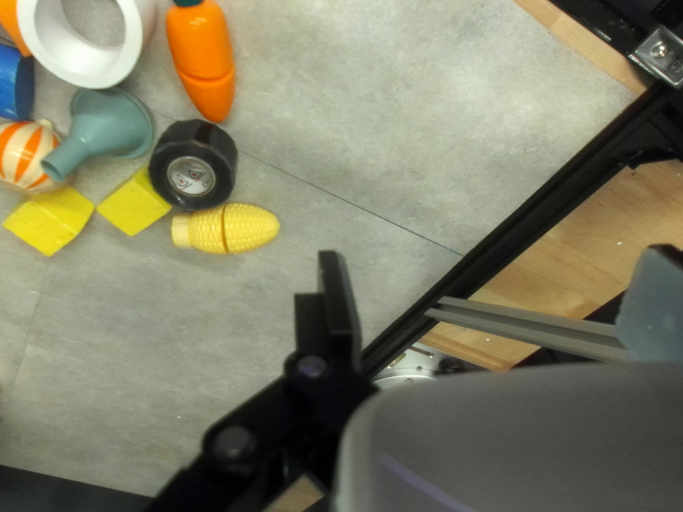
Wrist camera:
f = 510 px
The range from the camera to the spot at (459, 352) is 50.0cm.
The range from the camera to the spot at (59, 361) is 51.0cm.
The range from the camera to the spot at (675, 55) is 30.9cm.
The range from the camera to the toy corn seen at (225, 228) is 35.7cm.
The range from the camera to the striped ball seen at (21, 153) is 29.5cm.
